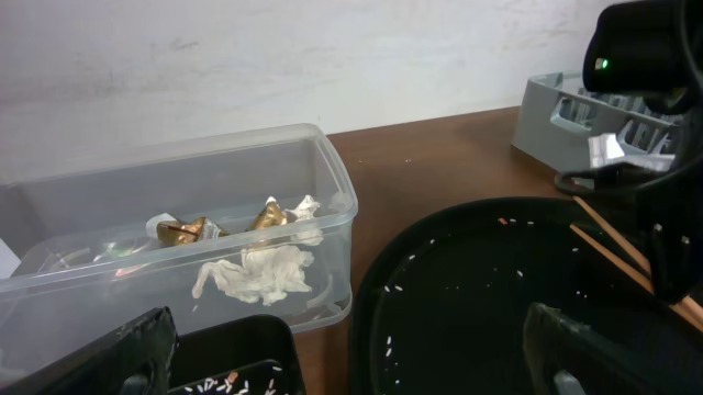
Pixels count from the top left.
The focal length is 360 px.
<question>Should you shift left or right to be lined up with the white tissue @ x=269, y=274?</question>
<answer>left</answer>
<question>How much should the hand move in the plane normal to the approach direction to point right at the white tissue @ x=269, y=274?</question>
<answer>left by 62 millimeters and down by 100 millimeters</answer>
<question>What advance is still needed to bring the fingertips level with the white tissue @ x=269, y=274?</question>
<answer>approx. 147 millimeters</answer>
